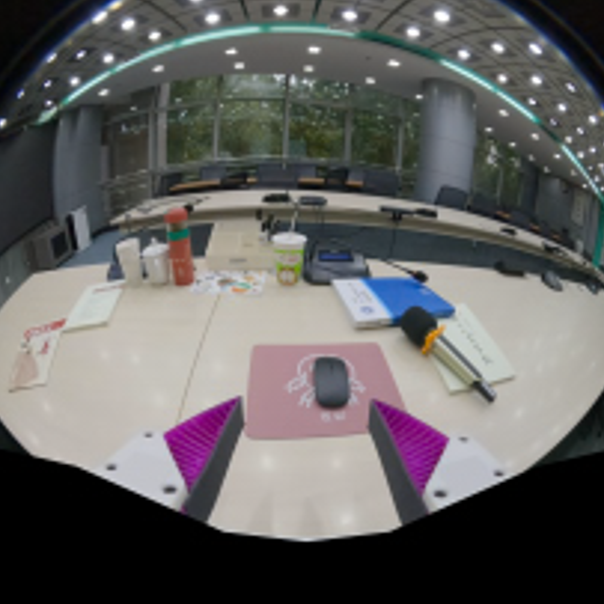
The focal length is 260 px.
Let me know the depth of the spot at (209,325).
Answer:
About 558 mm.
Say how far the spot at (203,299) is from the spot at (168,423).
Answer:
Around 380 mm.
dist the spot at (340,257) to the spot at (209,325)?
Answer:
The distance is about 452 mm.
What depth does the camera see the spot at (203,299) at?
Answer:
About 656 mm.
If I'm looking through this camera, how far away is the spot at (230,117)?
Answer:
About 4114 mm.
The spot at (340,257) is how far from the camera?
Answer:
Looks like 803 mm.
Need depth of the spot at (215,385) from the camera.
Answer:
Approximately 418 mm.
